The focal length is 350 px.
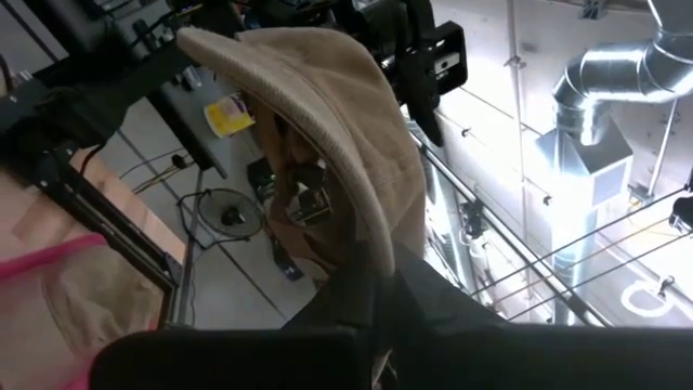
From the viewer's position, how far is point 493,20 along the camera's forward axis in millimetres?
3073

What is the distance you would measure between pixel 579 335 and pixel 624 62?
2.234 m

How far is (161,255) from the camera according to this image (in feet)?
2.506

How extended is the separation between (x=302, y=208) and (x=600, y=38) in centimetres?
292.5

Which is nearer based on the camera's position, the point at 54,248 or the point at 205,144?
the point at 54,248

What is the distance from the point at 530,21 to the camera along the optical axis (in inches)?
107.11

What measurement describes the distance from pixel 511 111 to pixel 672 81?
1.824m

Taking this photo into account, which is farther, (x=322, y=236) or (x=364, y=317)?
(x=322, y=236)

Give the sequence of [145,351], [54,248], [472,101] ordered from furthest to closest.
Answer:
[472,101] → [54,248] → [145,351]

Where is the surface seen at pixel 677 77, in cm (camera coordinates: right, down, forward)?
(143.5, -51.5, 149.7)

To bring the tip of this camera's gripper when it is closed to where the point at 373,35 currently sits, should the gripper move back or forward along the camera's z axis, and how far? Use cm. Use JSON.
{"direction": "forward", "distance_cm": 23.6}

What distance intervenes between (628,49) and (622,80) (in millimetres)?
147

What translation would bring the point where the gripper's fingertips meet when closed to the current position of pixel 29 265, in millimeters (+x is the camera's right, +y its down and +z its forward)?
(-380, 62, 300)

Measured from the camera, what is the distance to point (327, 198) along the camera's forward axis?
107 millimetres

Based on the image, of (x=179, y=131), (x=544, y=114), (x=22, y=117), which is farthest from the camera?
(x=544, y=114)

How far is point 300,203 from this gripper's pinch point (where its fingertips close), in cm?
3.0

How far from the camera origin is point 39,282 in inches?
15.74

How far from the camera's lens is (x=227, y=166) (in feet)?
3.594

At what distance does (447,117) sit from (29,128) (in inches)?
169.88

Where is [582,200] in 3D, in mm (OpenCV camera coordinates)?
(1653, 26, 2412)

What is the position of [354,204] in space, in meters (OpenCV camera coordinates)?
(0.003, 0.002, 0.086)

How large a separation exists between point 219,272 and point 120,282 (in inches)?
112.67

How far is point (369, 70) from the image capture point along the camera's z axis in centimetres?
11.5

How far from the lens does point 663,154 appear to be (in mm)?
2137

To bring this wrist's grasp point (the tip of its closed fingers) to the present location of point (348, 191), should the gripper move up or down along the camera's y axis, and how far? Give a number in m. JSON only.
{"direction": "up", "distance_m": 0.020}

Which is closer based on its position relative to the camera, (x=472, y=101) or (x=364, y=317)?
(x=364, y=317)

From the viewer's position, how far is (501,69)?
3219 mm
